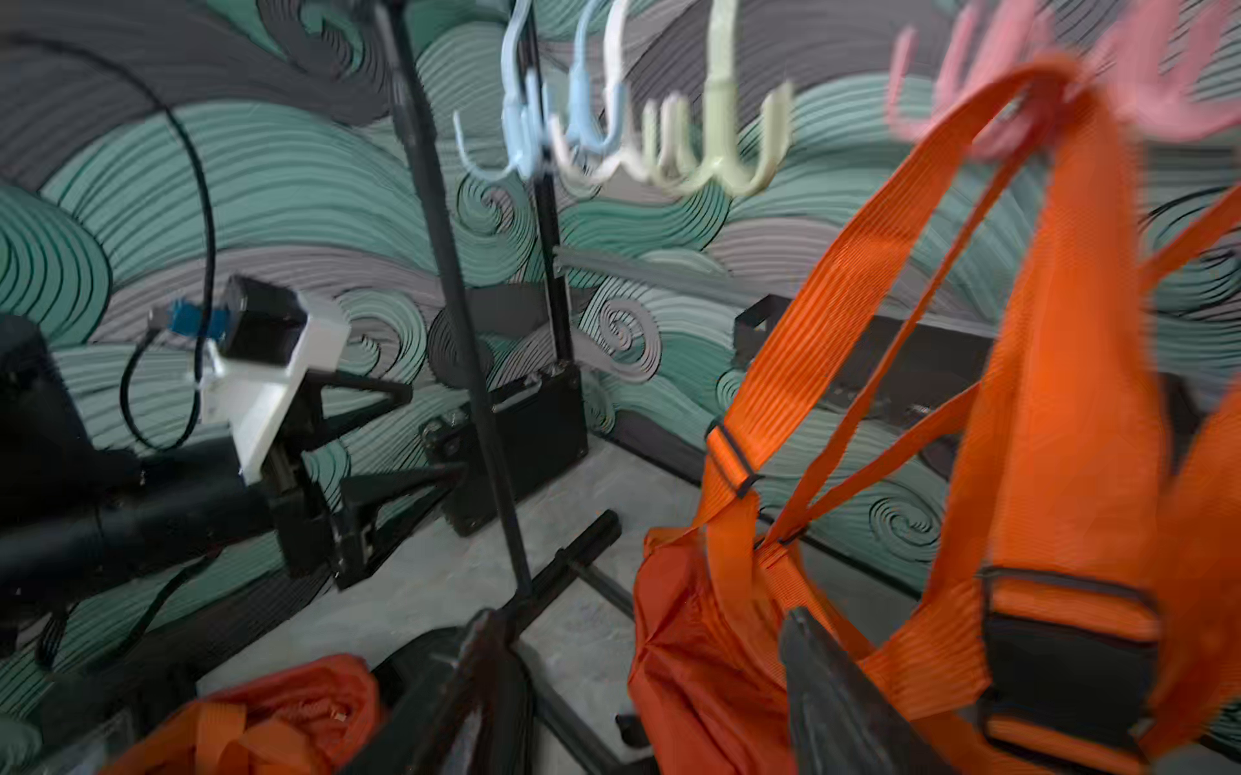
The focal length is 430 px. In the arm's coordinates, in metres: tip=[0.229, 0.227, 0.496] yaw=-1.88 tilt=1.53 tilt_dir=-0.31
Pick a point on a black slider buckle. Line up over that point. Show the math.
Black slider buckle: pixel (739, 475)
Going straight down, the gripper lands: below the image
Error right in the image: about 0.061 m
Error up in the image: about 0.141 m
Image right, in the arm's axes = (cos(yaw), sin(yaw)) = (cos(-1.88), sin(-1.88)) = (-0.304, -0.953)
Image up, in the arm's axes = (-sin(yaw), cos(yaw)) = (0.953, -0.304)
Move = error right * image right + error up * image up = 0.061 * (-0.304, -0.953) + 0.141 * (0.953, -0.304) = (0.116, -0.101) m
Goal = tip + move = (0.229, 0.227) + (0.116, -0.101) = (0.345, 0.126) m
Distance to move = sqrt(0.116^2 + (-0.101)^2) = 0.154 m
Lined up already (within 0.02 m)? 0.154 >= 0.02, so no
